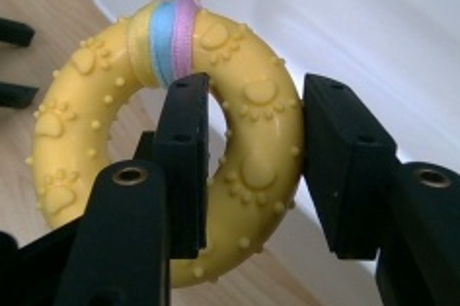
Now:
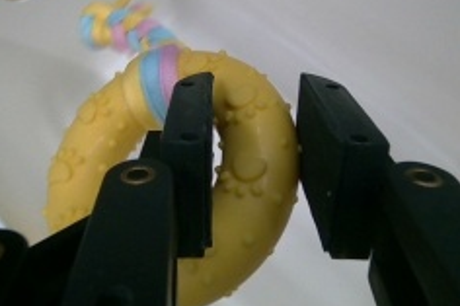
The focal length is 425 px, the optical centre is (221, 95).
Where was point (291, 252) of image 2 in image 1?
hidden
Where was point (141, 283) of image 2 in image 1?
on the gripper
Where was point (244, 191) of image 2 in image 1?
moved
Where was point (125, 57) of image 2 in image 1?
hidden
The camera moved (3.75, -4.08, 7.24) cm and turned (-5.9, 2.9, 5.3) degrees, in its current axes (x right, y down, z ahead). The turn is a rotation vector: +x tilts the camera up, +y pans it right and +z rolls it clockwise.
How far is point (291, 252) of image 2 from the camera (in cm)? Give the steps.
In image 1: hidden, so can't triangulate
Depth by eye ≈ 23.4 cm
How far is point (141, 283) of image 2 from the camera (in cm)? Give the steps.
In image 1: it moves with the camera, so can't triangulate
Depth by eye ≈ 5.1 cm
